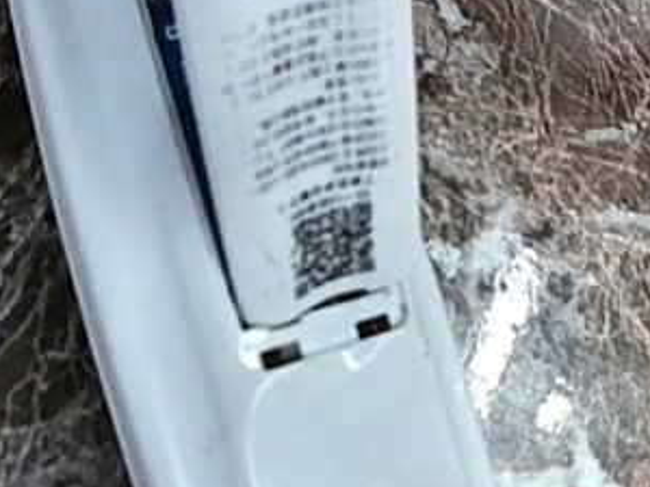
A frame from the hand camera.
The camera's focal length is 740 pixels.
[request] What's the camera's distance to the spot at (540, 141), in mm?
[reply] about 132 millimetres
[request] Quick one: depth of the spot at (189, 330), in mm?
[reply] about 84 millimetres
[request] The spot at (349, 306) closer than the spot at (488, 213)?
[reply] yep
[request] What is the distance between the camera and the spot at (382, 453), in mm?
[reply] about 89 millimetres
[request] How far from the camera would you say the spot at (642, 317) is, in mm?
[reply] about 132 millimetres
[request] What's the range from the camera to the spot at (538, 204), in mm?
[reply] about 129 millimetres
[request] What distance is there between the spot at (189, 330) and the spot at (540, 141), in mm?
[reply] about 79 millimetres
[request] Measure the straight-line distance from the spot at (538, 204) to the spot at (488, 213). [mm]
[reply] about 11 millimetres
